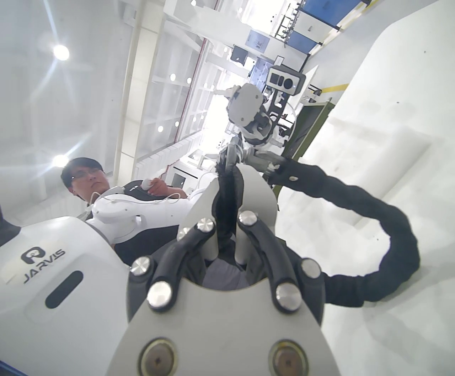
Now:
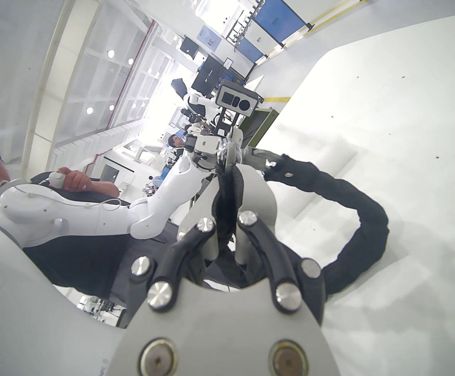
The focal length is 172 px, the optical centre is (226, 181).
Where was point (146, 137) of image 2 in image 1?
[206, 146]
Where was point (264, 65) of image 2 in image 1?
[319, 53]
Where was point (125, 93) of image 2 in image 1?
[187, 109]
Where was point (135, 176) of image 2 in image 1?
[198, 182]
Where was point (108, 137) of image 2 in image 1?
[176, 150]
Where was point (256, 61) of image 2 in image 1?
[310, 51]
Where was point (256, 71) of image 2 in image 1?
[311, 61]
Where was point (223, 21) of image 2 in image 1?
[270, 20]
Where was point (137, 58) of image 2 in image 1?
[194, 77]
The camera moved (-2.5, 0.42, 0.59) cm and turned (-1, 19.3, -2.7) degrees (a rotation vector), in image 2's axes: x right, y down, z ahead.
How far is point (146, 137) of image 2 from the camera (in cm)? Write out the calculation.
Same point in image 1: (206, 146)
Lens distortion: small
Corrected for the turn = (206, 146) rotated by (1, -19.3, 2.7) degrees = (144, 137)
Disparity in x = 144 − 146 = -2 px, too small to triangulate
Depth by eye ≈ 556.3 cm
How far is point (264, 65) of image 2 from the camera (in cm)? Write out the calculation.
Same point in image 1: (319, 53)
Lens distortion: too large to triangulate
Depth by eye ≈ 436.1 cm
